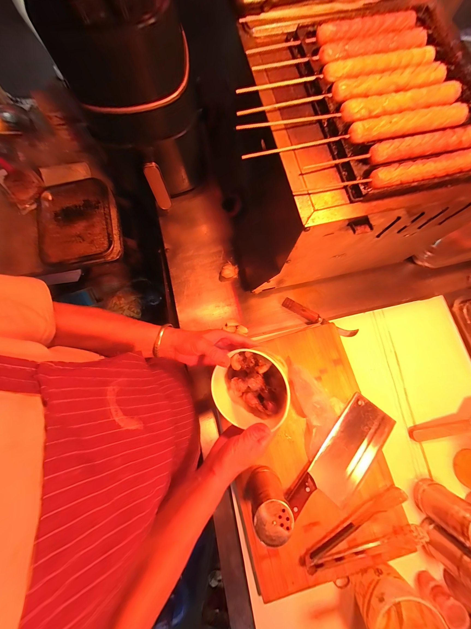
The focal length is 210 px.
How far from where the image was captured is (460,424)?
43.5cm

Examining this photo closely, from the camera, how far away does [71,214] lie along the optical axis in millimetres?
578

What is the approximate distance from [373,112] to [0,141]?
865mm

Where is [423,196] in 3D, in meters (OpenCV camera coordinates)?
(0.245, -0.154, 0.278)

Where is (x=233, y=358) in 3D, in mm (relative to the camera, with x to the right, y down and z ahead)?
(-2, 70, 337)

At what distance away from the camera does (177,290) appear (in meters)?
0.531

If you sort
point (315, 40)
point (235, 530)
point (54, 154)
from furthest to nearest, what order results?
point (54, 154)
point (235, 530)
point (315, 40)

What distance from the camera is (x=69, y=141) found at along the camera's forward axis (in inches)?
22.57

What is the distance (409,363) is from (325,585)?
0.470 meters

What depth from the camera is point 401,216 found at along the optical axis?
0.300 metres

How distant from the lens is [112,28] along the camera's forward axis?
303mm

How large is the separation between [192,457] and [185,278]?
0.381m

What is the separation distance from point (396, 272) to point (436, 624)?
2.190ft

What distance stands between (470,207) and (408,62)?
225mm

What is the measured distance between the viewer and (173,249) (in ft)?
1.802

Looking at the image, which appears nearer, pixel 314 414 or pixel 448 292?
pixel 314 414

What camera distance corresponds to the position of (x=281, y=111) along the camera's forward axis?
11.84 inches

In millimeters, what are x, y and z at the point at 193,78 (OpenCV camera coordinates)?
(-116, -654, 592)

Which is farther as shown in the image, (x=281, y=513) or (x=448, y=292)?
(x=448, y=292)

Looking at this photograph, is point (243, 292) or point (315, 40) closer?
point (315, 40)

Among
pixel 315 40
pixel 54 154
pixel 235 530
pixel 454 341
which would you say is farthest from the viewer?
pixel 54 154

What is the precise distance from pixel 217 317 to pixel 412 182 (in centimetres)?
41.3

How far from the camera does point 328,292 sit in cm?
56.0
